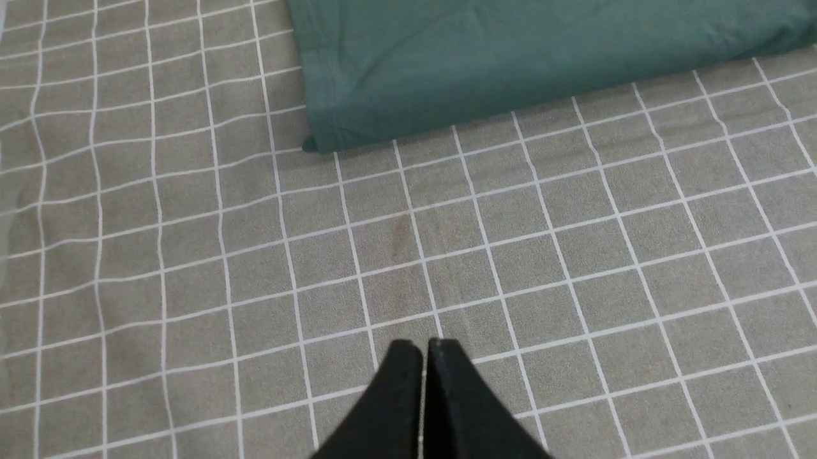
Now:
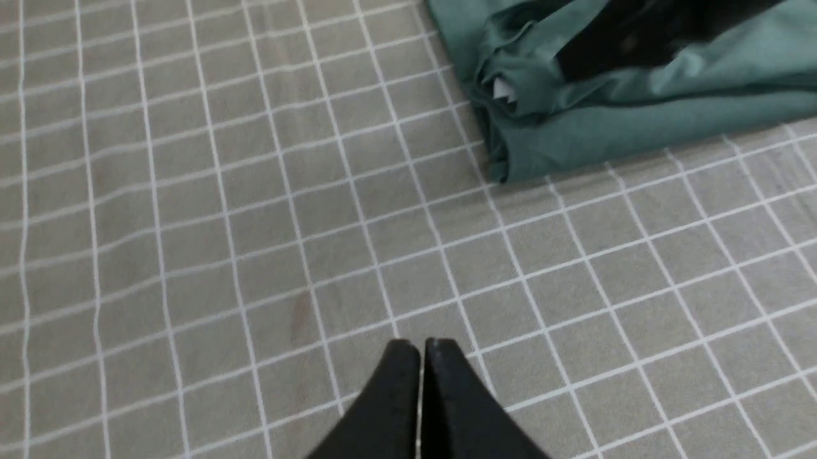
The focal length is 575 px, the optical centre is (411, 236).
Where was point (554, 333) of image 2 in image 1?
[647, 269]
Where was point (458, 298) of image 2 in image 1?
[552, 231]
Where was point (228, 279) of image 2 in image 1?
[336, 200]
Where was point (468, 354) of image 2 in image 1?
[559, 283]
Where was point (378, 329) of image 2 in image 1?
[473, 253]
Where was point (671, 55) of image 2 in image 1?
moved
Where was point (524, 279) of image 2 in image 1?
[620, 216]
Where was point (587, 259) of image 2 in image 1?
[685, 201]
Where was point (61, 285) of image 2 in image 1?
[190, 194]
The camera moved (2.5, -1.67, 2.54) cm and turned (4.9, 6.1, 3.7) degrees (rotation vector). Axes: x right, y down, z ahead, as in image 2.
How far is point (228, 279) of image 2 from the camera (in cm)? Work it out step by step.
Same point in image 1: (336, 200)
Lens distortion: small
With the camera's turn undone = (336, 200) rotated by (-4.9, -6.1, -3.7) degrees = (272, 256)
Shift in x = 272 − 228 = 44 px
Pixels from centre = 272 − 411 = -139 px
Depth = (focal length × move right − pixels from centre × move ahead) ÷ shift = (575 × 2.5 − (-139) × 2.54) ÷ 44 = (1437.5 − (-353.06)) ÷ 44 = 1790.56 ÷ 44 = 40.7 cm
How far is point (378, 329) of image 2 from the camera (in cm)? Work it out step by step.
Same point in image 1: (473, 253)
Lens distortion: small
With the camera's turn undone = (473, 253) rotated by (-4.9, -6.1, -3.7) degrees = (414, 300)
Shift in x = 414 − 378 = 36 px
Pixels from centre = 414 − 411 = 3 px
Depth = (focal length × move right − pixels from centre × move ahead) ÷ shift = (575 × 2.5 − 3 × 2.54) ÷ 36 = (1437.5 − 7.62) ÷ 36 = 1429.88 ÷ 36 = 39.7 cm
